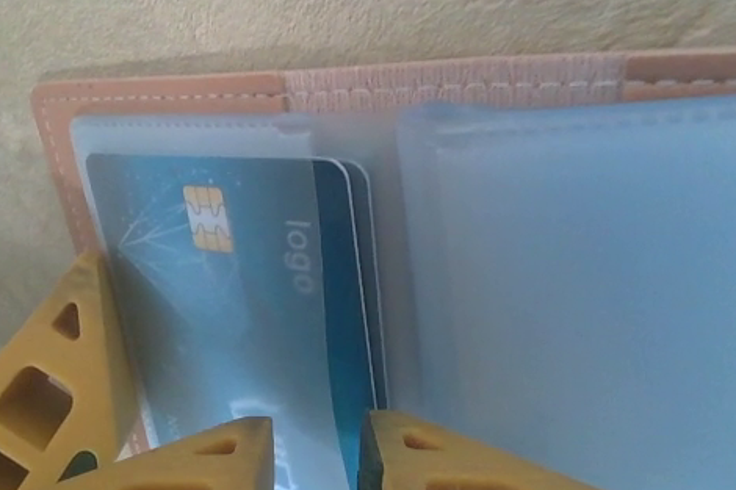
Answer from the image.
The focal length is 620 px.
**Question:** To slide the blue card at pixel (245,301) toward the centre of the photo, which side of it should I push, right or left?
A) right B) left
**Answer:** B

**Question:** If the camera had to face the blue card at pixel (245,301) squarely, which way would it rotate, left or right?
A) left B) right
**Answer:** A

